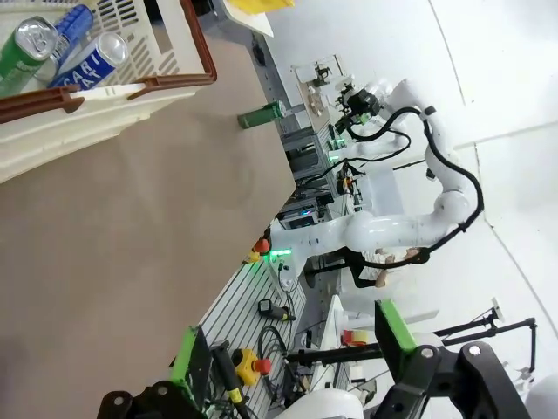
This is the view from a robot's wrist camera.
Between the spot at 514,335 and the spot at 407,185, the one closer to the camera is the spot at 514,335.
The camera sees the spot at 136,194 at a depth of 0.49 m.
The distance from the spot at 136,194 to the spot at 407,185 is 4.45 m.
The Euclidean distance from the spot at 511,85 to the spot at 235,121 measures 4.33 m.
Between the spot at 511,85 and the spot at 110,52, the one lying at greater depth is the spot at 511,85.
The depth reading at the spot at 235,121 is 0.98 m.
